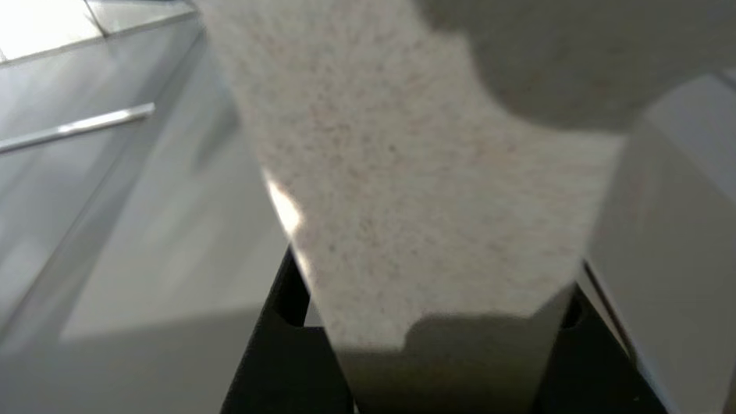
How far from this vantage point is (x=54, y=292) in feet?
0.95

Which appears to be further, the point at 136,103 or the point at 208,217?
the point at 136,103

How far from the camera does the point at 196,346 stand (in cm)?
23.3

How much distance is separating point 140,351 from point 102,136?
0.29m

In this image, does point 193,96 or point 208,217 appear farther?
point 193,96

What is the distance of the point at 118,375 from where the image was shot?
230 millimetres

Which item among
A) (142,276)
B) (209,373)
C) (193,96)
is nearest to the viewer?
(209,373)

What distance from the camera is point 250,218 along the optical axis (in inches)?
11.84

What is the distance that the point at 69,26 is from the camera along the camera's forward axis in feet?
2.55

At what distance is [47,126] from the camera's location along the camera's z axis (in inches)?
19.99

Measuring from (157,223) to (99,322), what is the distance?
7.9 centimetres

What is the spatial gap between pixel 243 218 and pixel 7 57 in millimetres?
755

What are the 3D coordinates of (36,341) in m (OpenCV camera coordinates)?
(-0.174, 0.071, 0.260)

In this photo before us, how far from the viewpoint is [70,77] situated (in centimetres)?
62.5

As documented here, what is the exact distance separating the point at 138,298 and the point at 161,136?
19.6 cm

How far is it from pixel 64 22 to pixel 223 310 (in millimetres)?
753

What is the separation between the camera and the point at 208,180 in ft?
1.14

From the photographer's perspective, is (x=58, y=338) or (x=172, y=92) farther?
(x=172, y=92)

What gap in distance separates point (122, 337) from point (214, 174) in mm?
135

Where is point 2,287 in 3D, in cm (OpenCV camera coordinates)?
(-22.7, 5.0, 30.6)

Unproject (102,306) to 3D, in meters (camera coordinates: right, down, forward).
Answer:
(-0.144, 0.054, 0.269)

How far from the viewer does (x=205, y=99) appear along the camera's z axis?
0.46m

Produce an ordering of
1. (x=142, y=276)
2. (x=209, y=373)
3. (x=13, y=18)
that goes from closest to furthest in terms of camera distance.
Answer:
(x=209, y=373)
(x=142, y=276)
(x=13, y=18)
